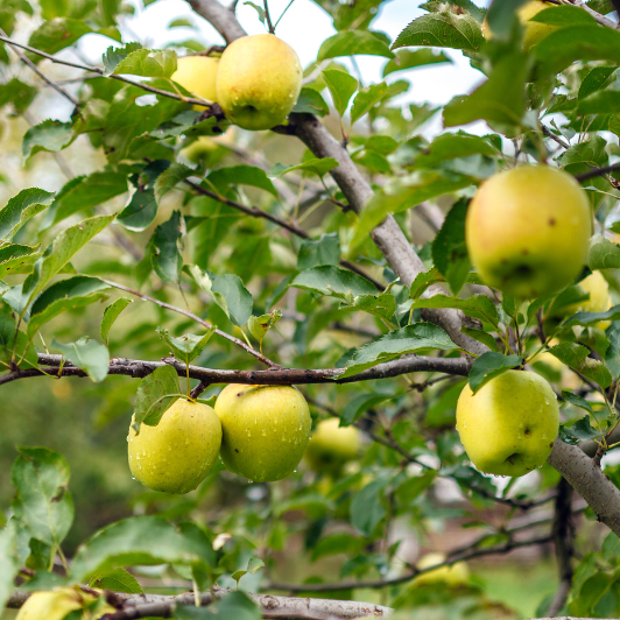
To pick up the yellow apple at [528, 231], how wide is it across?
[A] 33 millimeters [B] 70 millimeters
B

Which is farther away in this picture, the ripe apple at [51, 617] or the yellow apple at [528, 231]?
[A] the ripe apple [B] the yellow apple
A

